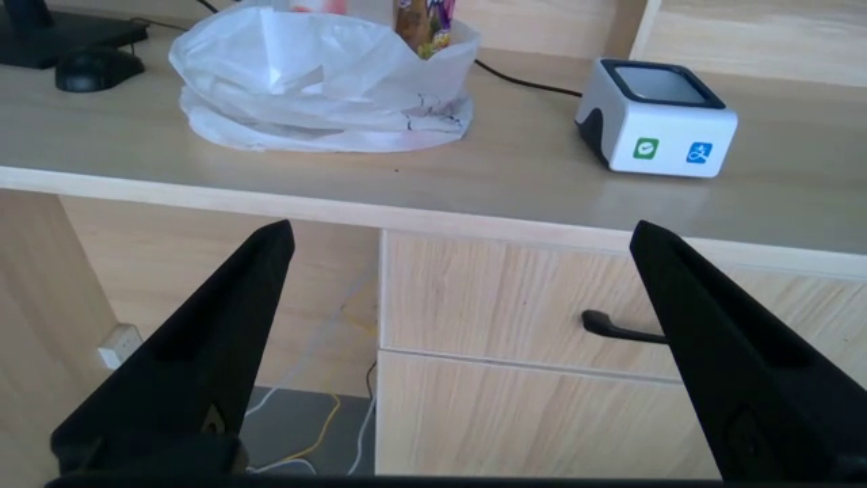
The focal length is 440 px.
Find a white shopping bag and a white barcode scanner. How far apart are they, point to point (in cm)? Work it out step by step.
White shopping bag: at (319, 75), depth ≈ 27.0 cm
White barcode scanner: at (656, 115), depth ≈ 34.6 cm
Gap in the image plane ≈ 24.5 cm
Depth gap = 34.6 − 27.0 = 7.6 cm
Straight-line distance = √(gap in the image plane² + depth gap²) = √(24.5² + 7.6²) = 25.7 cm
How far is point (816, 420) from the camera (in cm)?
7.0
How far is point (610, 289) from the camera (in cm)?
33.7
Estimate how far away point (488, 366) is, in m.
0.40
